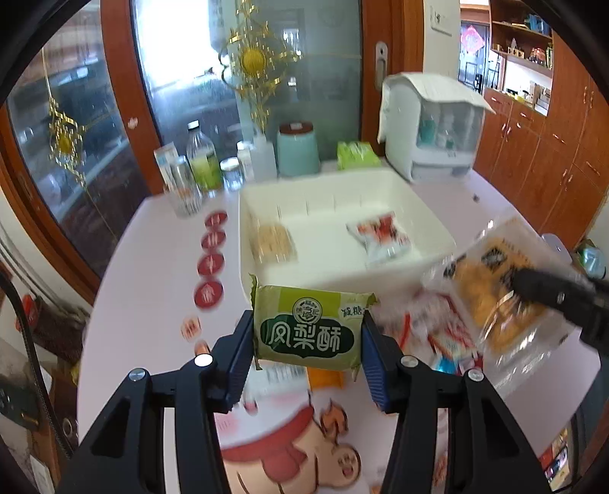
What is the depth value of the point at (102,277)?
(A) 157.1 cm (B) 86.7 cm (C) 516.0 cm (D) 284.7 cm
B
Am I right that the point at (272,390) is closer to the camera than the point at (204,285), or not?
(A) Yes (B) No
A
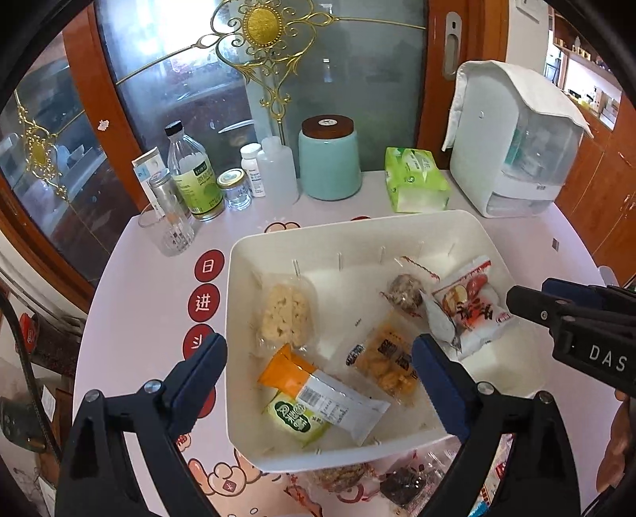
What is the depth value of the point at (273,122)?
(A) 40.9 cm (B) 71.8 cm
A
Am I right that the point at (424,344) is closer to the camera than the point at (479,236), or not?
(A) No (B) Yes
B
